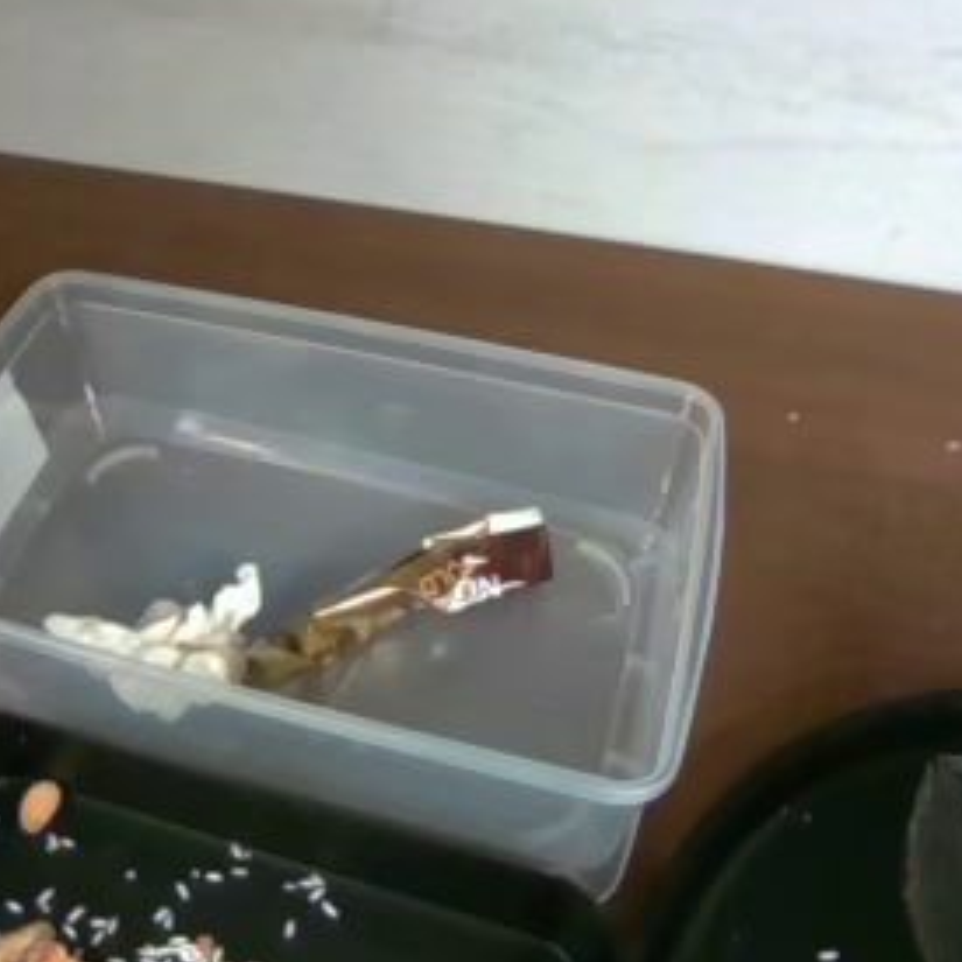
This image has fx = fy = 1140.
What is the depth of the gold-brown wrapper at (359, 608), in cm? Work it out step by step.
Physical size ≈ 13.9 cm
Opposite edges: (249, 650), (547, 537)
Apparent size = sqrt((547 - 249)^2 + (650 - 537)^2) = 319 px
Depth = focal length * physical size / apparent size = 1140 * 13.9 / 319 = 49.7 cm
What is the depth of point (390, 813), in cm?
42.7
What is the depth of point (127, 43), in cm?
68.7
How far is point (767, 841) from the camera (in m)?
0.440
